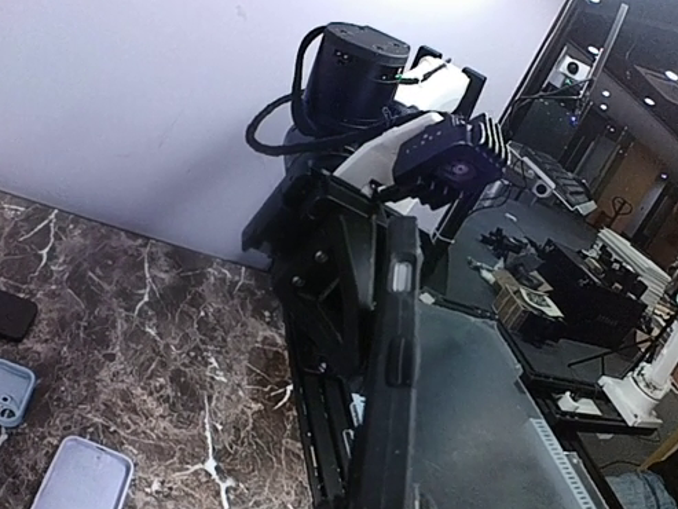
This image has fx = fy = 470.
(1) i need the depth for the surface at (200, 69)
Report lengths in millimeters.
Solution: I'd estimate 697 millimeters.
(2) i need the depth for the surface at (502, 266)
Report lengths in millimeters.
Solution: I'd estimate 3879 millimeters.
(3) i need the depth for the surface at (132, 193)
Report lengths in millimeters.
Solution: I'd estimate 777 millimeters.
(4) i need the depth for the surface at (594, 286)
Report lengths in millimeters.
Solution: I'd estimate 3246 millimeters.
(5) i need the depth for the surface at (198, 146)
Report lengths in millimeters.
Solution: I'd estimate 759 millimeters.
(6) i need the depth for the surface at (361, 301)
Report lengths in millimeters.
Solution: I'd estimate 218 millimeters.
